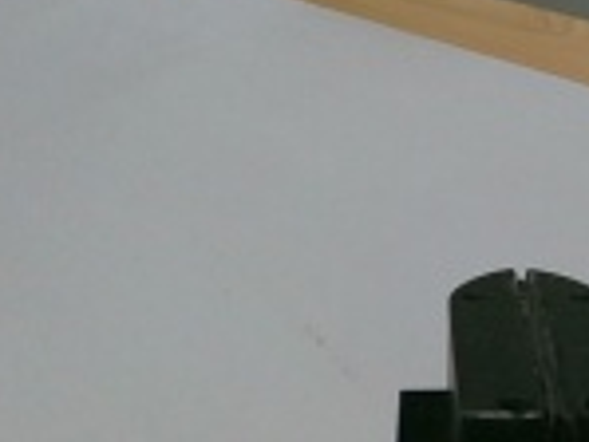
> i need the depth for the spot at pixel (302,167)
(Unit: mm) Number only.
327
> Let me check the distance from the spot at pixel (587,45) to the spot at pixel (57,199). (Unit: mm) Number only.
258
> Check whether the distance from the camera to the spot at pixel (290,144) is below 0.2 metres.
no
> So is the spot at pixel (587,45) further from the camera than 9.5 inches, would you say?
yes
